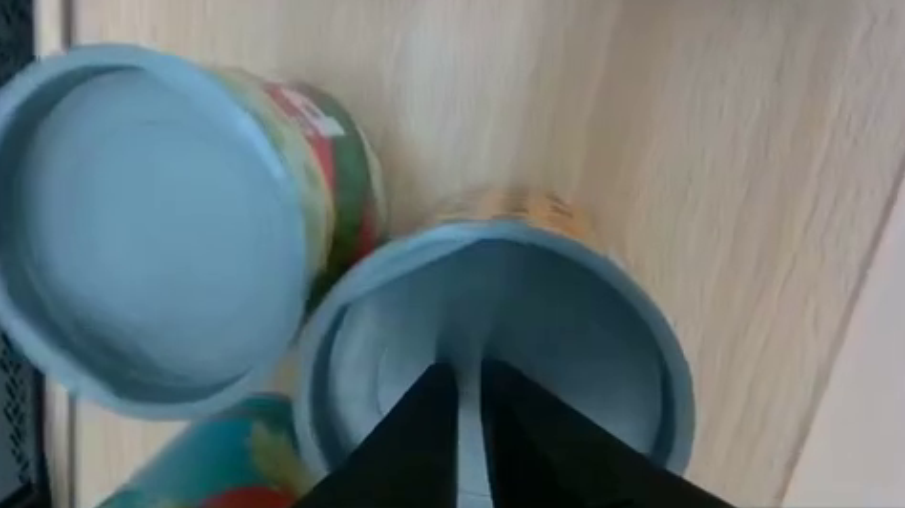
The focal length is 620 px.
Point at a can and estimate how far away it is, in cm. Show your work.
Position in the image: (168, 174)
Edge pixels: (124, 413), (203, 69)
Span in the image = √((203 - 124)² + (413 - 69)²) = 353 px
Physical span ≈ 6.1 cm
Distance from the camera = focal length × physical span / span in the image = 620 × 6.1 / 353 = 10.7 cm
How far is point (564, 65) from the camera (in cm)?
13.9
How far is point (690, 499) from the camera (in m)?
0.060
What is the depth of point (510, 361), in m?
0.104
